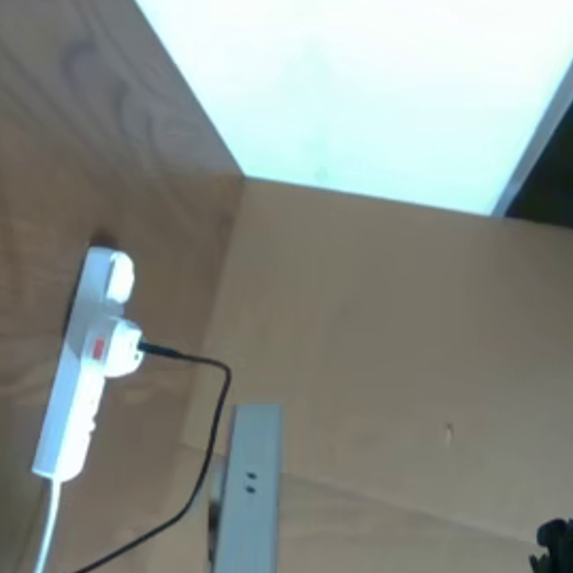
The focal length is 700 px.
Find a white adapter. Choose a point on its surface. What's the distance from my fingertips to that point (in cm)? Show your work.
Where the fingertips would meet: at (209, 556), depth ≈ 9.5 cm
White adapter: at (99, 352), depth ≈ 59.2 cm
Forward = object depth - fingertip depth = 59.2 - 9.5 = 49.7 cm
Right of the fingertips ≈ -9.9 cm
Down from the fingertips ≈ 0.1 cm
Total distance = √(forward² + right² + down²) = √(49.7² + (-9.9)² + 0.1²) = 50.7 cm
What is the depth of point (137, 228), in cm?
71.3
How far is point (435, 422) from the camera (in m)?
0.931
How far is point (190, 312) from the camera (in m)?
0.958
